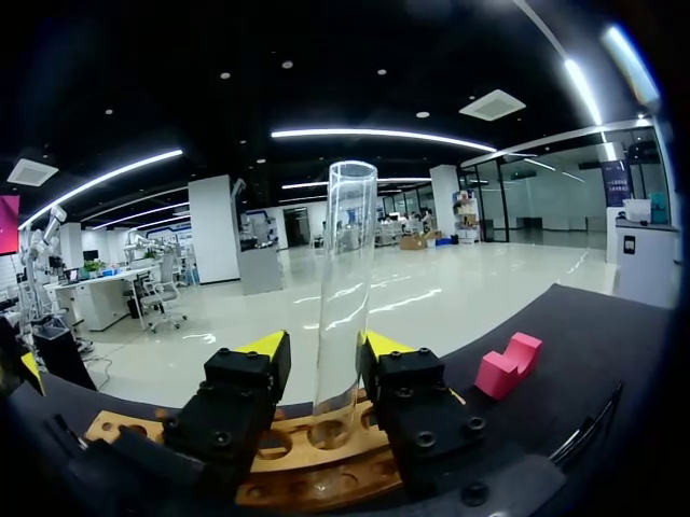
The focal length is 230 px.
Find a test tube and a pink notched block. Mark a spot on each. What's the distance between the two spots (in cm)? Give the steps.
Test tube: at (350, 209), depth: about 9.1 cm
Pink notched block: at (501, 372), depth: about 14.7 cm
Offset in the image plane: about 20.3 cm
Depth offset = 14.7 - 9.1 = 5.6 cm
Distance = sqrt(offset in the image plane^2 + depth offset^2) = sqrt(20.3^2 + 5.6^2) = 21.1 cm
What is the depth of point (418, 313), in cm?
216.8
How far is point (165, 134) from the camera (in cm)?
246.1
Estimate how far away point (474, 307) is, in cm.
201.4
